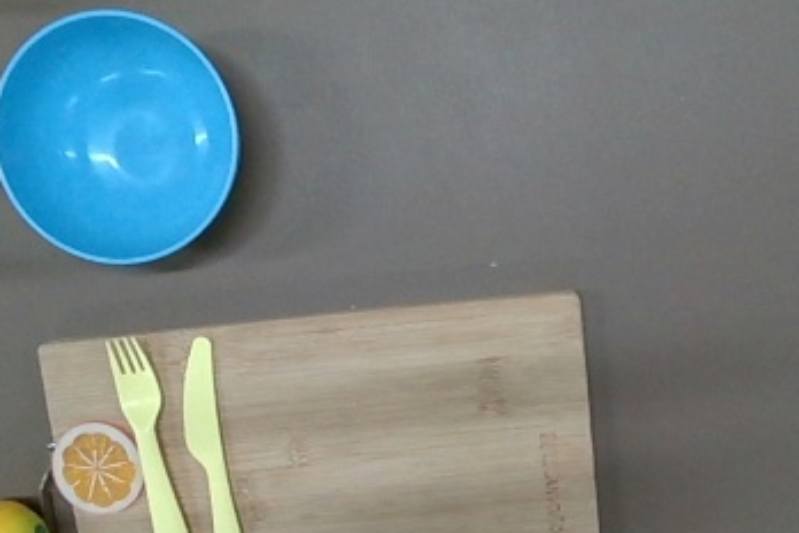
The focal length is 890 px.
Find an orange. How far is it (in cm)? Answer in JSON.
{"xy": [92, 460], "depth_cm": 54.4}
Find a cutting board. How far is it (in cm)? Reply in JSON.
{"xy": [414, 465], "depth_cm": 54.6}
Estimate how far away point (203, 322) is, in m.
0.547
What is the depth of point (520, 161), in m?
0.530
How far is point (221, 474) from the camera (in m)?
0.546
